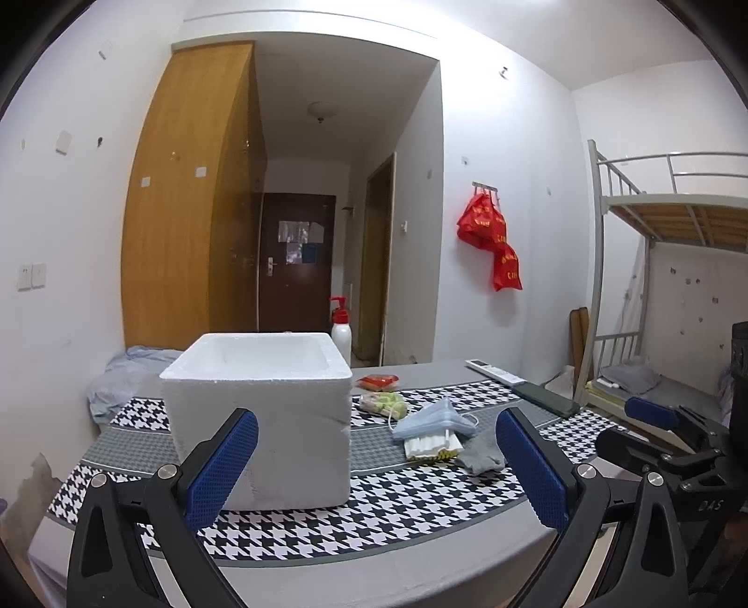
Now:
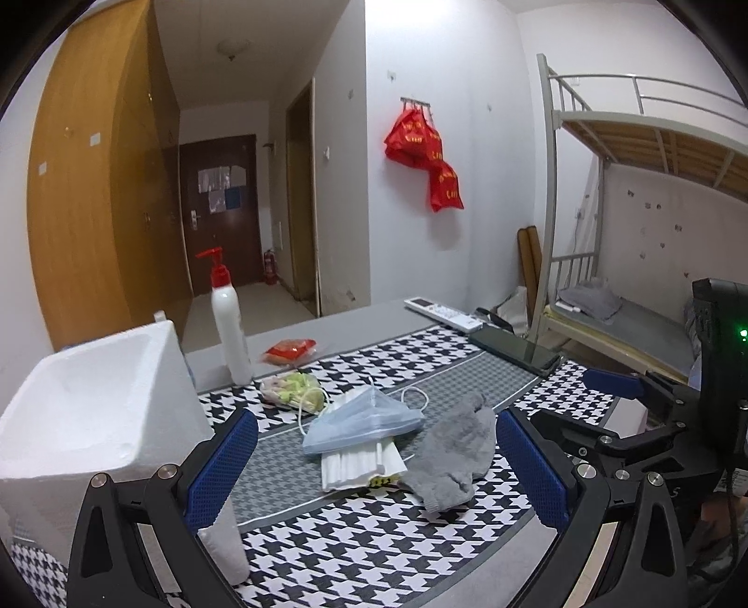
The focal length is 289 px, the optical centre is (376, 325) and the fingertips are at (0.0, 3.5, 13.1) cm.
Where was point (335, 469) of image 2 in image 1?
[416, 445]
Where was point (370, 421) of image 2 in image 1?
[443, 415]
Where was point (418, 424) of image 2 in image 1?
[471, 430]
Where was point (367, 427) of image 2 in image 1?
[441, 419]
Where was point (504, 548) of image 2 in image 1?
[522, 504]
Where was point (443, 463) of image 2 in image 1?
[486, 452]
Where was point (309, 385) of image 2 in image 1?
[398, 400]
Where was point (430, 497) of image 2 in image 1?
[476, 464]
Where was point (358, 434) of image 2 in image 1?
[434, 423]
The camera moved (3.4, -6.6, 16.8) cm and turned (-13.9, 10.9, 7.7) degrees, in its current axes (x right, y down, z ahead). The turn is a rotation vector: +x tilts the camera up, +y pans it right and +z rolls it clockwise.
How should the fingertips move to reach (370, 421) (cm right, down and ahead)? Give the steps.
Match in image 1: (443, 415)
Lens distortion: small
With the camera's turn undone = (443, 415) rotated by (13.9, -10.9, -7.7) degrees = (391, 335)
Parallax in y = 335 − 421 = -86 px
Pixels from centre = 335 − 325 = 10 px
Depth = (focal length × move down − pixels from centre × move ahead) / parallax = (289 × (-6.6) − 10 × 16.8) / (-86) = (-1907.4 − 168) / (-86) = -2075.4 / (-86) = 24.1 cm
Right of the camera ≈ -0.5 cm
Down from the camera ≈ 8.4 cm
Offset = (right, down, depth) − fingertips = (-0.5, 8.4, 24.1) − (0.0, 3.5, 13.1) = (-0.5, 4.9, 11.0) cm
Between the fingers? no
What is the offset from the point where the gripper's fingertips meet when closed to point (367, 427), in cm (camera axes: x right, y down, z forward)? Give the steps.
Match in image 1: (441, 419)
Lens distortion: small
With the camera's turn undone = (441, 419) rotated by (13.9, -10.9, -7.7) degrees = (390, 339)
Parallax in y = 339 − 427 = -88 px
Pixels from centre = 339 − 325 = 14 px
Depth = (focal length × move down − pixels from centre × move ahead) / parallax = (289 × (-6.6) − 14 × 16.8) / (-88) = (-1907.4 − 235.2) / (-88) = -2142.6 / (-88) = 24.3 cm
Right of the camera ≈ -0.8 cm
Down from the camera ≈ 9.0 cm
Offset = (right, down, depth) − fingertips = (-0.8, 9.0, 24.3) − (0.0, 3.5, 13.1) = (-0.8, 5.5, 11.2) cm
Between the fingers? no
